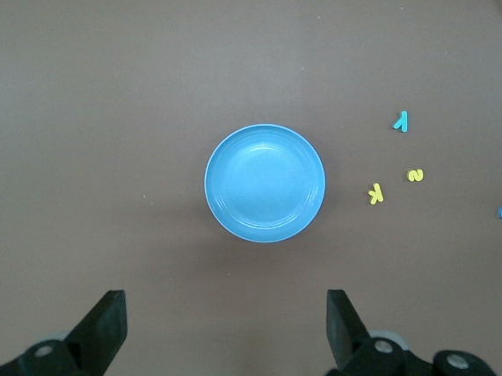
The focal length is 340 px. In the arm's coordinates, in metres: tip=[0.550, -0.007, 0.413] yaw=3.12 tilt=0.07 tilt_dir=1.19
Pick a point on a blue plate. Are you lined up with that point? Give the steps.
Blue plate: at (265, 173)
Where the gripper would land: (248, 169)
Offset right in the image: about 0.027 m
Offset up in the image: about -0.007 m
Image right, in the arm's axes = (cos(yaw), sin(yaw)) = (cos(3.12), sin(3.12)) = (-1.000, 0.022)
Image up, in the arm's axes = (-sin(yaw), cos(yaw)) = (-0.022, -1.000)
Move = offset right * image right + offset up * image up = 0.027 * (-1.000, 0.022) + (-0.007) * (-0.022, -1.000) = (-0.027, 0.008) m
Target = tip + move = (0.550, -0.007) + (-0.027, 0.008) = (0.523, 0.001) m
Length of the move = sqrt((-0.027)^2 + 0.008^2) = 0.028 m
Lined up (within 0.02 m)? 0.028 >= 0.02, so no
